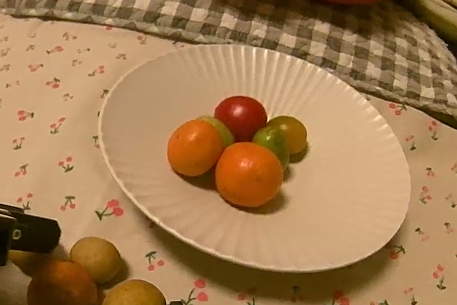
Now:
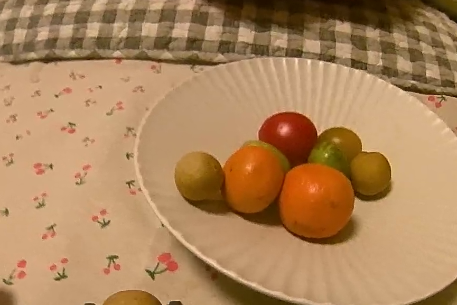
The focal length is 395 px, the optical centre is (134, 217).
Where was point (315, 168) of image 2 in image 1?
[252, 146]
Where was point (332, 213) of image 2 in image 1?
[256, 185]
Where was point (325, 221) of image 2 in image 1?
[250, 192]
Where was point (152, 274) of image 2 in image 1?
[100, 215]
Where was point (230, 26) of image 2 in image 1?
[215, 10]
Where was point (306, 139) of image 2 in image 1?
[255, 121]
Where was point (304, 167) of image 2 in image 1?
[243, 145]
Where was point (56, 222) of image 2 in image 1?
[28, 162]
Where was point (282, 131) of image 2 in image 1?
[235, 112]
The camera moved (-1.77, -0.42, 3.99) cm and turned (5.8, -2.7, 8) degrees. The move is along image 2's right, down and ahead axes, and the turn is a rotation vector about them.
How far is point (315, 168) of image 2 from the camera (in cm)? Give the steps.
In image 1: (252, 146)
Lens distortion: too large to triangulate
Estimated depth ~ 18.6 cm
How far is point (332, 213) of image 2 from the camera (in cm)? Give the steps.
In image 1: (256, 185)
Lens distortion: too large to triangulate
Estimated depth ~ 17.7 cm
